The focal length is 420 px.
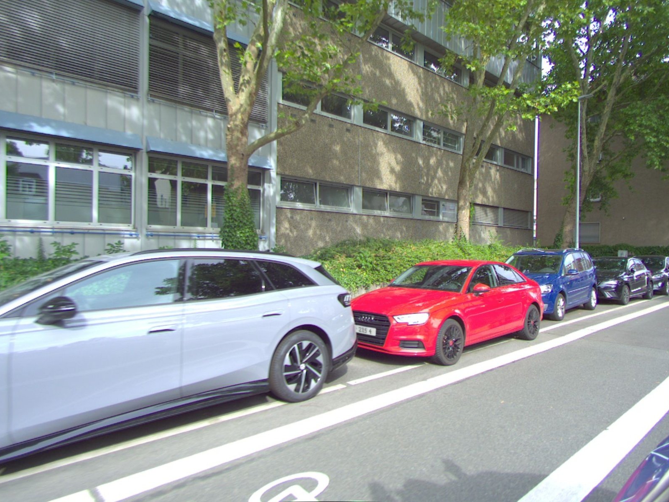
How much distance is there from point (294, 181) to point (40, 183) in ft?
30.6

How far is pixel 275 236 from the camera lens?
1500 cm

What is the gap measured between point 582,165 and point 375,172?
1017 centimetres

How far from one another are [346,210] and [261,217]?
4.57m

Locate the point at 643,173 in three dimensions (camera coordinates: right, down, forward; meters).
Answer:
(21.47, -5.16, 29.00)

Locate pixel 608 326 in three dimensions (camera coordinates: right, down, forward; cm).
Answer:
(560, 148, 854)

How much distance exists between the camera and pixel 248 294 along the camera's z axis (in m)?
4.02

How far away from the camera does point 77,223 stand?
10885mm

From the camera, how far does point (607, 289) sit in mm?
12575

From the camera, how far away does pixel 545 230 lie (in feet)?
111

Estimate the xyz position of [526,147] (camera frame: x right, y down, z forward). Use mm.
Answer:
(13136, -6858, 28538)

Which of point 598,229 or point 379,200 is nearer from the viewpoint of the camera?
point 379,200

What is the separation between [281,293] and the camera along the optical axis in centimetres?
426

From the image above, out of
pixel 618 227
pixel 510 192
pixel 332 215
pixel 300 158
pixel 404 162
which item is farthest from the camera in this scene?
pixel 618 227

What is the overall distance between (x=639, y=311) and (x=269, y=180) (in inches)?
451

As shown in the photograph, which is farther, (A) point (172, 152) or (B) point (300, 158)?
(B) point (300, 158)

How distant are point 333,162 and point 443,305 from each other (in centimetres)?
1228

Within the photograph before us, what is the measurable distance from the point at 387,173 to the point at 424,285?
529 inches

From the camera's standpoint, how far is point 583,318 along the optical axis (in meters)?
9.75

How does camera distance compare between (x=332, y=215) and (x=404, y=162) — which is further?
(x=404, y=162)

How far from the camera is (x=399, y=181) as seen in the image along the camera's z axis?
20.0 metres

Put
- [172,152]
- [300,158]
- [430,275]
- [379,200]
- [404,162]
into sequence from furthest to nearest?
[379,200], [404,162], [300,158], [172,152], [430,275]

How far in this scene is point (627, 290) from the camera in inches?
500
